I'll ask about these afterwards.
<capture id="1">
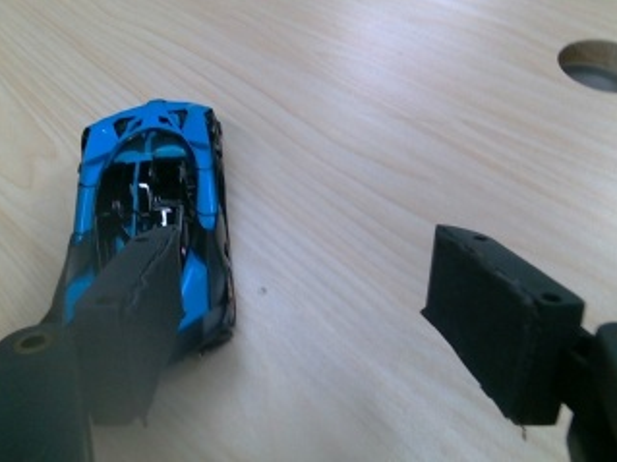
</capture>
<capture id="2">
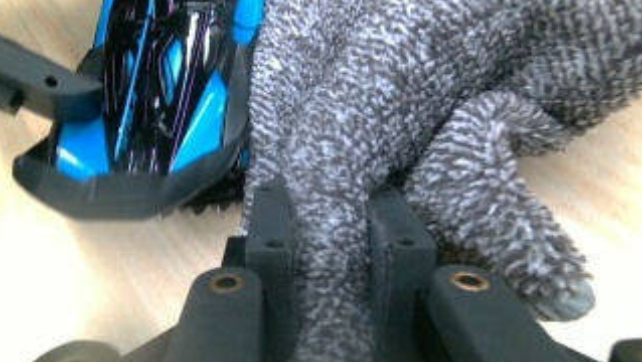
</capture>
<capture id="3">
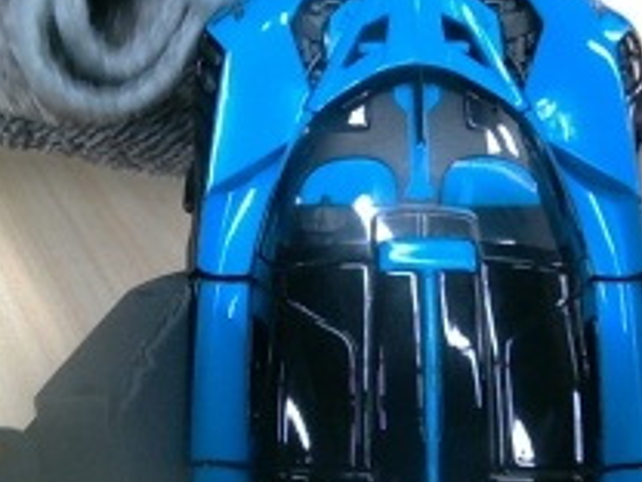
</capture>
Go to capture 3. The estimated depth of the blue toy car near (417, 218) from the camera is eight centimetres.
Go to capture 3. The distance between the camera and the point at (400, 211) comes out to eight centimetres.
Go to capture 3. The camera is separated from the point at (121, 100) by fourteen centimetres.
